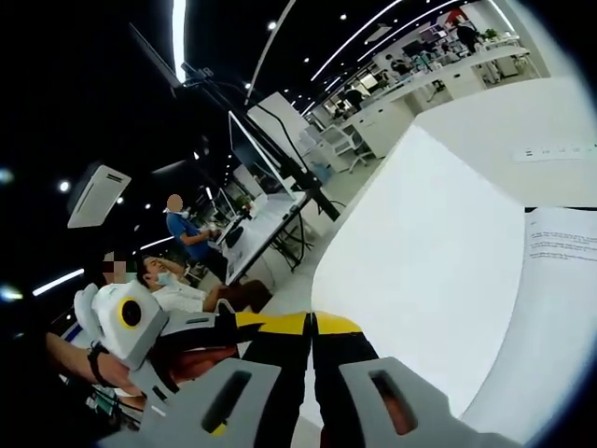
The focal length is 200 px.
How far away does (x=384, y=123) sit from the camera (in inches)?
82.07

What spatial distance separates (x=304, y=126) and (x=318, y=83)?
67.78 inches

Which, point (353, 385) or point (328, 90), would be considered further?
point (328, 90)

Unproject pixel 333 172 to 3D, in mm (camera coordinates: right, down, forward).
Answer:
(573, -1178, 3990)

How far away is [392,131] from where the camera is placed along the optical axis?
82.21 inches

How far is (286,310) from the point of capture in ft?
1.269

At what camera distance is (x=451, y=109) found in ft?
1.646

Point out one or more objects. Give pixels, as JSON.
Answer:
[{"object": "page", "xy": [429, 253]}]

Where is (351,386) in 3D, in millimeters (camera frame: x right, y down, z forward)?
(14, 48, 44)

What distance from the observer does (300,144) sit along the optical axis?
3.988m

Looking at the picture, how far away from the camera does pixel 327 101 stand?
464.8 cm

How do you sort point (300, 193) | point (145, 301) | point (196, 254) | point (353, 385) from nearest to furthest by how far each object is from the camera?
point (353, 385)
point (145, 301)
point (300, 193)
point (196, 254)

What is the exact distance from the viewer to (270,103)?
409.2cm

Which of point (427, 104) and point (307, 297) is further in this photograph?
point (427, 104)

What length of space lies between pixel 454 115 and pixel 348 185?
2.479 meters

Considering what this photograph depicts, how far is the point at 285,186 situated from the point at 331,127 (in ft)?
9.495

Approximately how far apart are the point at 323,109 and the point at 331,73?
4.116 feet

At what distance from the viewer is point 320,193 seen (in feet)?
1.936
